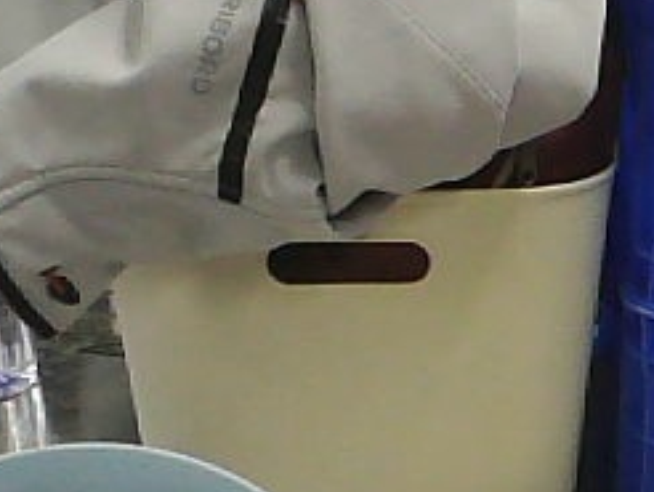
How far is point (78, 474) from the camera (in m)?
0.397
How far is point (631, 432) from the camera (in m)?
0.702
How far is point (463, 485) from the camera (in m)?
0.671
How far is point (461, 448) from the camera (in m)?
0.662
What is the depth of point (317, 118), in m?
0.492
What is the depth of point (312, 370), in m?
0.640
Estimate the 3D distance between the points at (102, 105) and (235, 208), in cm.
6.2
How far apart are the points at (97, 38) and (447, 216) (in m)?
0.173
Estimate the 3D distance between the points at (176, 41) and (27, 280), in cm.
11.8
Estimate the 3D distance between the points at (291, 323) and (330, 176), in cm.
13.8
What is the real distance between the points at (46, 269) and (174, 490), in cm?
16.3
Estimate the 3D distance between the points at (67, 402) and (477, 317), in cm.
39.4
